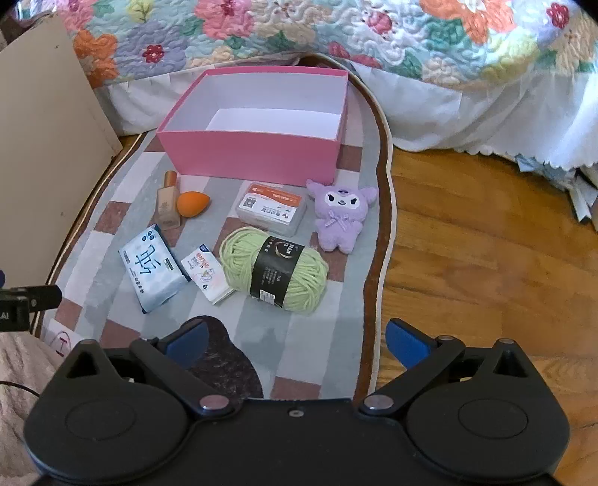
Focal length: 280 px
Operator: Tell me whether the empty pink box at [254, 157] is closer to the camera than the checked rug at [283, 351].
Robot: No.
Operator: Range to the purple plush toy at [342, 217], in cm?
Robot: 36.9 centimetres.
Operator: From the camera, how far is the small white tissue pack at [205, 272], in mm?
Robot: 350 millimetres.
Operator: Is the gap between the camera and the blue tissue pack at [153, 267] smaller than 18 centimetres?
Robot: No.
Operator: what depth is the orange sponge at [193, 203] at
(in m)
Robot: 0.395 metres.
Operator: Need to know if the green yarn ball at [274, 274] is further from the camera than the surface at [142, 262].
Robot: No.
